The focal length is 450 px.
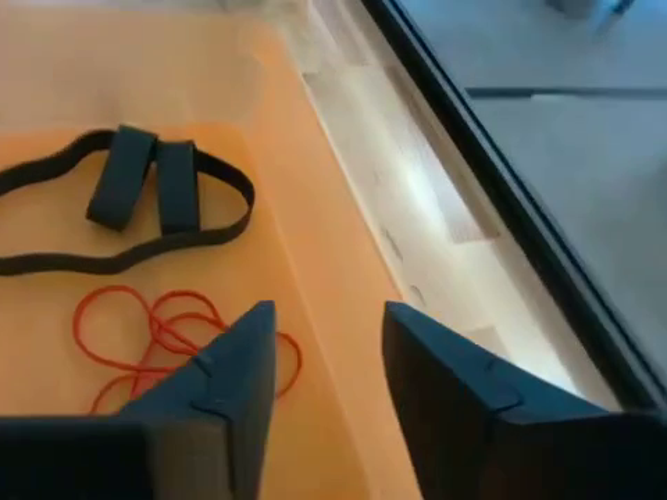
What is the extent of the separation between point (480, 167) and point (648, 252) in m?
1.830

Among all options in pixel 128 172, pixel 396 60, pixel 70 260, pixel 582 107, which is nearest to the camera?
pixel 70 260

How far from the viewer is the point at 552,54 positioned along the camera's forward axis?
2.512m

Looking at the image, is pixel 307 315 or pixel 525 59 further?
pixel 525 59

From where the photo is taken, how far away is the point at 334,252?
256 millimetres

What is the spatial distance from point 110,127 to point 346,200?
6.19 inches

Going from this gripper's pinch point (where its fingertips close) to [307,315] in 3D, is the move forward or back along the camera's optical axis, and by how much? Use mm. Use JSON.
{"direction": "forward", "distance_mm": 120}

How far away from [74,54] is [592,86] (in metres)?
2.756

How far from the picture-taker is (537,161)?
1931 mm

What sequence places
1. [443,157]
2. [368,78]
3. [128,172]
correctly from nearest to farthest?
[128,172], [443,157], [368,78]

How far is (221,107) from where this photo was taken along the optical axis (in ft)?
0.906

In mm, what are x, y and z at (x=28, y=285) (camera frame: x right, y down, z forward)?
(-138, 16, 193)

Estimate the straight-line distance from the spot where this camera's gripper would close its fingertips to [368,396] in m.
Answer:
0.116

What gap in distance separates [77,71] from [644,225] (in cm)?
215.3

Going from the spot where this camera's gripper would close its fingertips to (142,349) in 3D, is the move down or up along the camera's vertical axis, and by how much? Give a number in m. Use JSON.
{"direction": "down", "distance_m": 0.026}

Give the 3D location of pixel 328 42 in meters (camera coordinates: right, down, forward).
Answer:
(-0.005, -0.171, 0.372)

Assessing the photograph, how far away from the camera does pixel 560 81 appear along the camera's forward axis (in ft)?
7.760

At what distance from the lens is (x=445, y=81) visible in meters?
0.360

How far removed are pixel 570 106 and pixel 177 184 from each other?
2.460 metres

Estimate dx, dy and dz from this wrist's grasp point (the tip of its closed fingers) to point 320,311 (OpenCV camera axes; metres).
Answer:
(-0.008, 0.014, 0.123)

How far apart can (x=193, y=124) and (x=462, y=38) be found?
2.404 m

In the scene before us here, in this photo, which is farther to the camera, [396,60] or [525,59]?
[525,59]

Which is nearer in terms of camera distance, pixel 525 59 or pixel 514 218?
pixel 514 218

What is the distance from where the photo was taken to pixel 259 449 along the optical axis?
0.083 meters

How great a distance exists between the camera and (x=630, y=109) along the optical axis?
94.75 inches

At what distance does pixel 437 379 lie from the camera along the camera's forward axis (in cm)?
7.9

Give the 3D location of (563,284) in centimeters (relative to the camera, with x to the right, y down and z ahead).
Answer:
(13.8, 2.1, 28.6)
